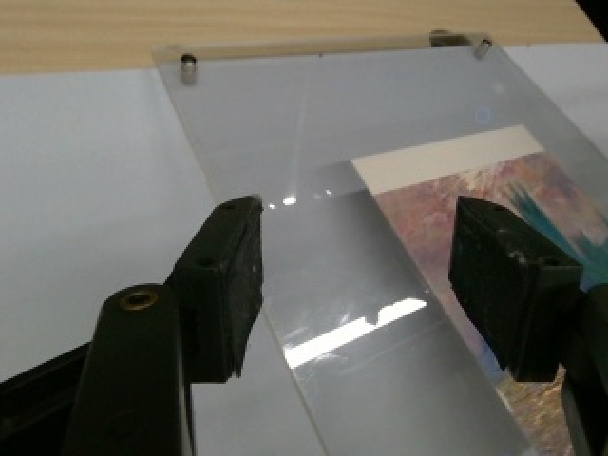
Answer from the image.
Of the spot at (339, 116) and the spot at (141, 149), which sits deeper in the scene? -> the spot at (339, 116)
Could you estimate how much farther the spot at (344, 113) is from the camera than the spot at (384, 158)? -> approx. 4.2cm
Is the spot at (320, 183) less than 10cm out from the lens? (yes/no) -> no
